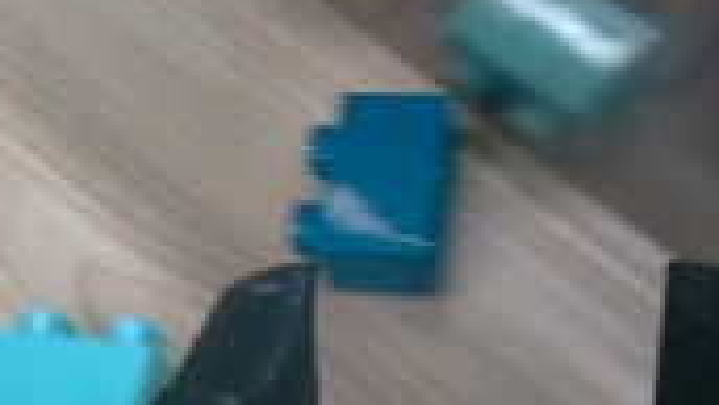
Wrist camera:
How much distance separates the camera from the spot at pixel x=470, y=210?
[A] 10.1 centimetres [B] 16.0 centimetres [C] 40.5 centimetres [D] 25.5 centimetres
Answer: [B] 16.0 centimetres
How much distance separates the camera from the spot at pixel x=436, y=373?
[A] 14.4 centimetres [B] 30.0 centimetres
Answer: [A] 14.4 centimetres
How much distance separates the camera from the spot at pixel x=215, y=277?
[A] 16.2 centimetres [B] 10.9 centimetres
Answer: [A] 16.2 centimetres
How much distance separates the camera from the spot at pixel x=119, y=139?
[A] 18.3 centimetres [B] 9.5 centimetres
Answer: [A] 18.3 centimetres
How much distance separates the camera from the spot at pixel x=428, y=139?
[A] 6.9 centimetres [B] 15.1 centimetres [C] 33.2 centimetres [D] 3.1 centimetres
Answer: [B] 15.1 centimetres
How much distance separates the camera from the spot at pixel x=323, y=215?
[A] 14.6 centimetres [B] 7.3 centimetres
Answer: [A] 14.6 centimetres
